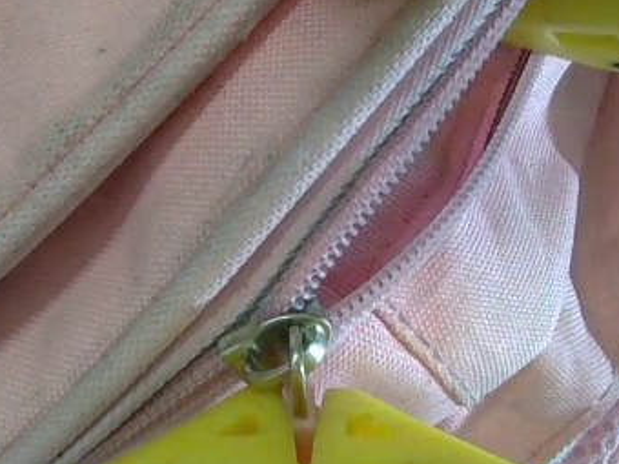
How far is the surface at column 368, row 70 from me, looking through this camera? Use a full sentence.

In camera coordinates, the surface at column 368, row 70 has a depth of 8.6 centimeters.

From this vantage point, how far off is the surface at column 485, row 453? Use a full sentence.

The photo places the surface at column 485, row 453 at a depth of 7.6 centimeters.

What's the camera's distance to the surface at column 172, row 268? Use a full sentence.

Measured from the camera, the surface at column 172, row 268 is 9.1 centimeters away.

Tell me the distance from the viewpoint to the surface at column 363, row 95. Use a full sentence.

Relative to the camera, the surface at column 363, row 95 sits at a depth of 8.6 centimeters.

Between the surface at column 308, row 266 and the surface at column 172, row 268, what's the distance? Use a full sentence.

The surface at column 172, row 268 lies at a distance from the surface at column 308, row 266 of about 1.7 centimeters.

